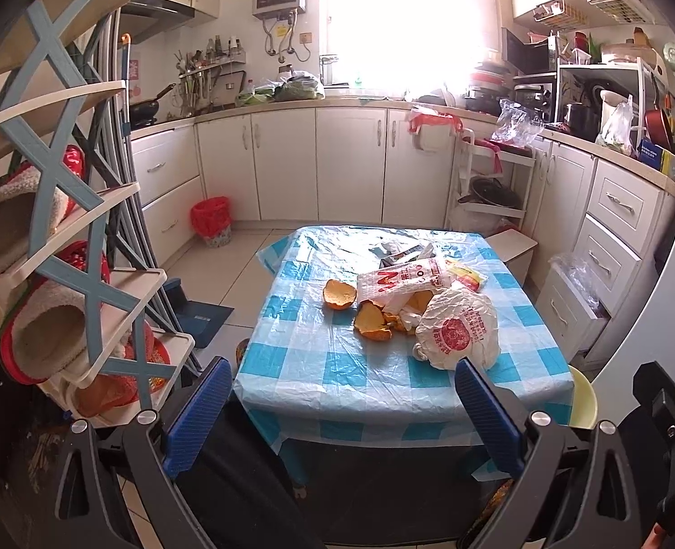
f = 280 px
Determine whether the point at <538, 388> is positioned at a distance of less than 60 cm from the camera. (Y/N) Y
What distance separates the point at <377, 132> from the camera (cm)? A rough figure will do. around 128 cm
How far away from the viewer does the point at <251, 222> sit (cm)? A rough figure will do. around 166 cm
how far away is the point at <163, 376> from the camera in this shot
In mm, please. around 392 mm
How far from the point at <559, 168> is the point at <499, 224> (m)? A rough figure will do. around 0.45 m
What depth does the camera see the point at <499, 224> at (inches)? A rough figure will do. around 47 in
